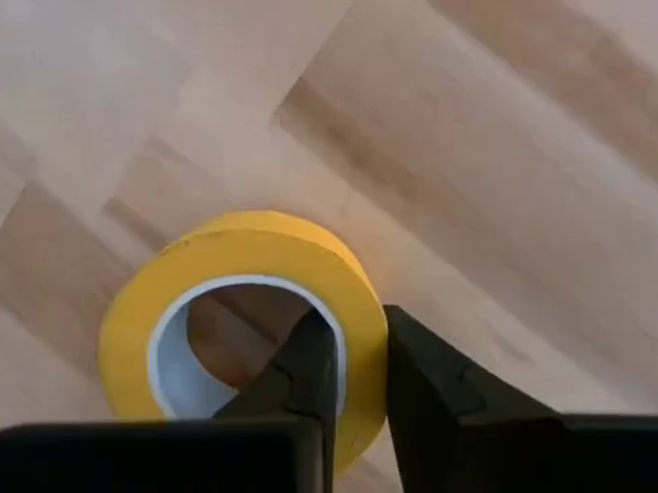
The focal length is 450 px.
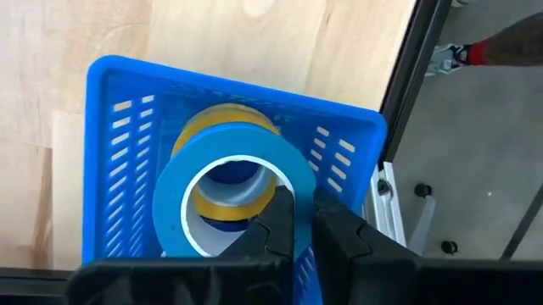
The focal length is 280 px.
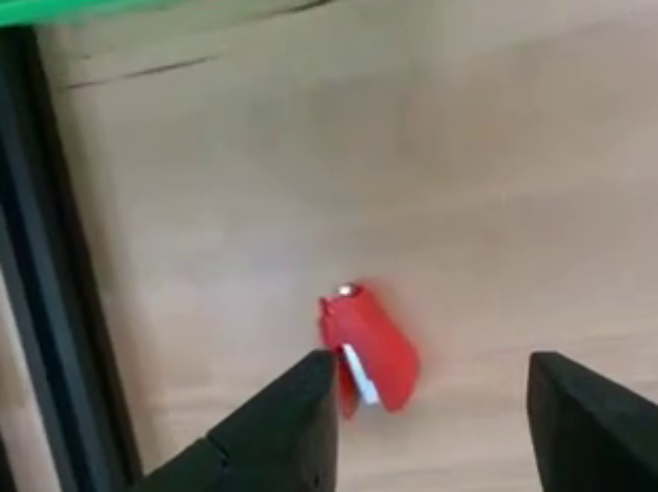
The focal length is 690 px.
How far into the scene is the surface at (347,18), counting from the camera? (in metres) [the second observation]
0.154 metres
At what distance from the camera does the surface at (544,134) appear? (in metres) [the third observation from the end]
0.106 metres
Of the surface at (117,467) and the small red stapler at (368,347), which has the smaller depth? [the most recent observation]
the small red stapler at (368,347)
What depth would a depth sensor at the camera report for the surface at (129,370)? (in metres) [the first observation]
0.094 metres
